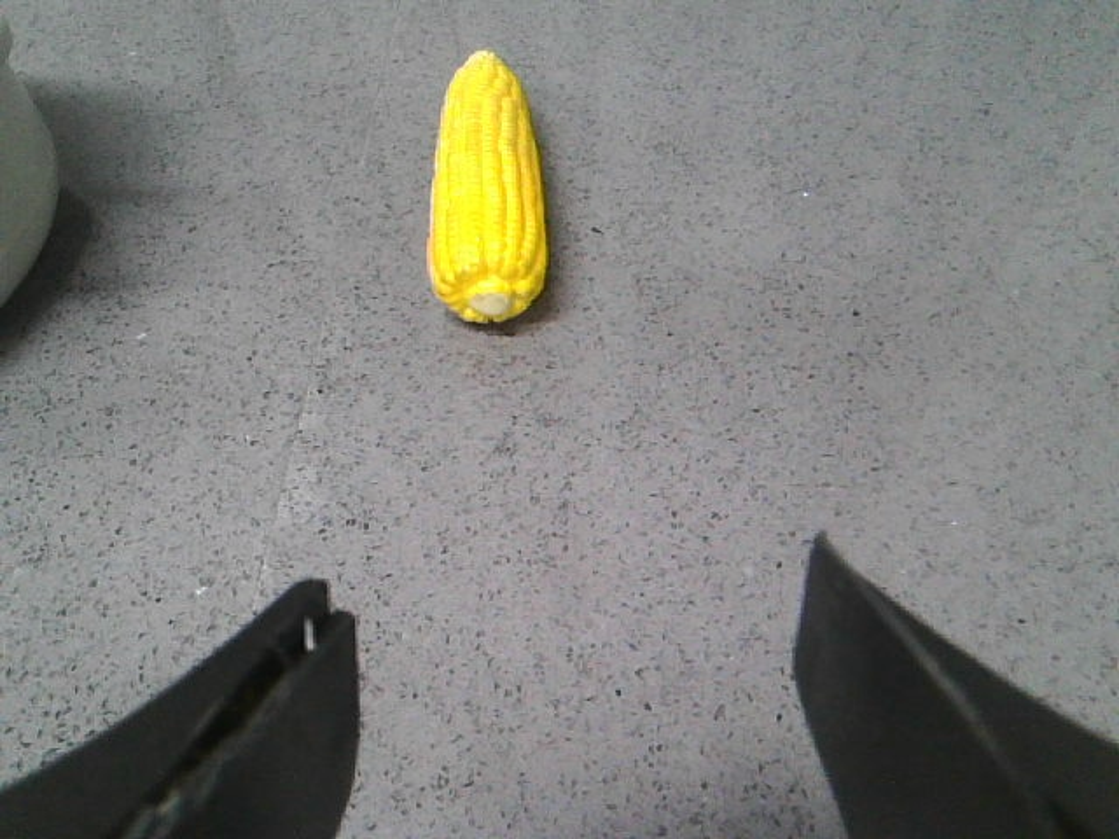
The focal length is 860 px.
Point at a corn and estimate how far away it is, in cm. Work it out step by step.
Location: (486, 243)
Edges: (432, 187), (541, 187)
Size in pixels = 541 - 432 = 109 px
Physical size: about 4.9 cm
Distance = focal length * physical size / size in pixels = 860 * 4.9 / 109 = 38.7 cm
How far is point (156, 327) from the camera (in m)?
0.389
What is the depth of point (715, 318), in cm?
38.6
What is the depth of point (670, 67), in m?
0.508
